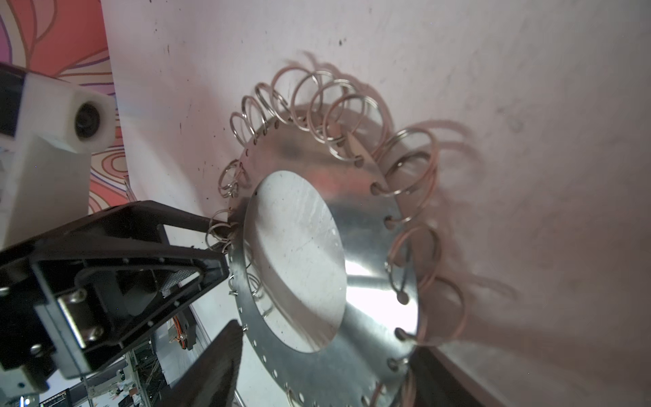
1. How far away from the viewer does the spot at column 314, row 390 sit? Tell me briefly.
About 4.9 inches.
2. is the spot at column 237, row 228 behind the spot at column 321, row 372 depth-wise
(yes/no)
Yes
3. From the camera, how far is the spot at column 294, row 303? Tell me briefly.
Roughly 5.7 inches.
